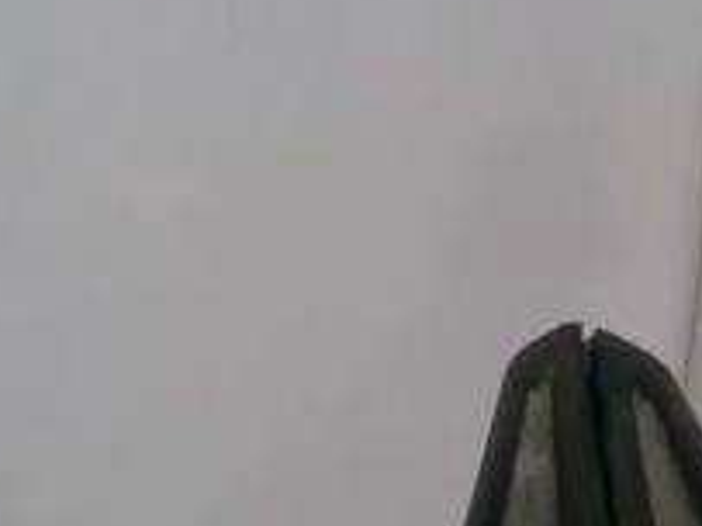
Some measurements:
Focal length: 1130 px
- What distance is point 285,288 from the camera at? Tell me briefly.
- It's 660 mm away.
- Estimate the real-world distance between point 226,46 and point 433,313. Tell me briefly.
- Straight line: 188 mm.
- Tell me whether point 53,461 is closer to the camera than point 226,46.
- no
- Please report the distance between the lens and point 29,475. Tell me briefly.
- Maybe 761 mm.
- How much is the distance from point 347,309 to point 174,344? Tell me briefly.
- Somewhere around 106 mm.
